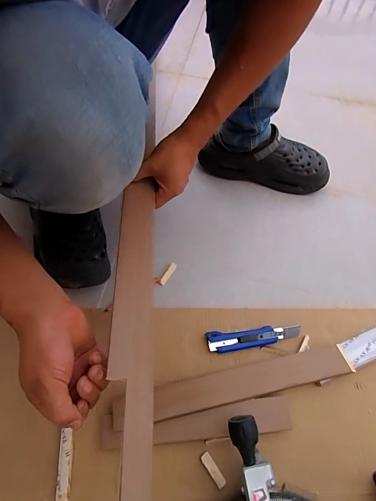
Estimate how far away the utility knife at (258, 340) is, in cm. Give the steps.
Opposite edges: (207, 343), (299, 333)
Real span parallel to the image plane ~ 17.0 cm
Span in the image = sqrt((299 - 207)**2 + (343 - 333)**2) = 93 px
Focal length ~ 290 px
Depth = focal length * real span / span in the image = 290 * 17.0 / 93 = 53.0 cm
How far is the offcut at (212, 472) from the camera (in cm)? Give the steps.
Opposite edges: (202, 453), (223, 487)
Real span parallel to the image plane ~ 6.0 cm
Span in the image = sqrt((223 - 202)**2 + (487 - 453)**2) = 40 px
Depth = focal length * real span / span in the image = 290 * 6.0 / 40 = 43.5 cm
